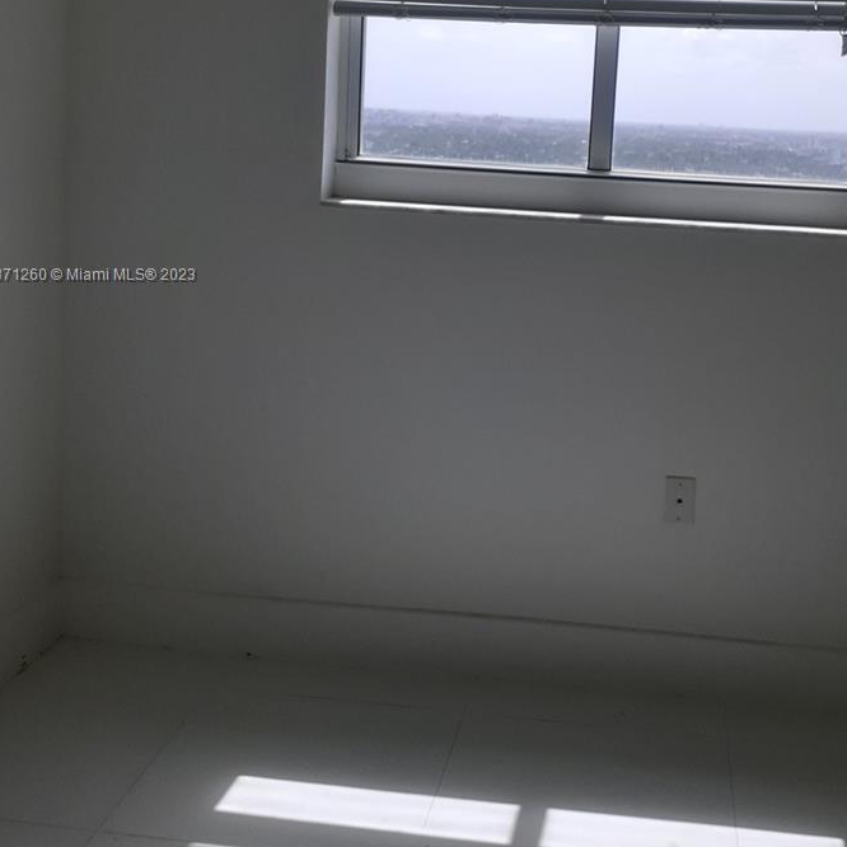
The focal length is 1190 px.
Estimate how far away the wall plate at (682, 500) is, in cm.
285.1
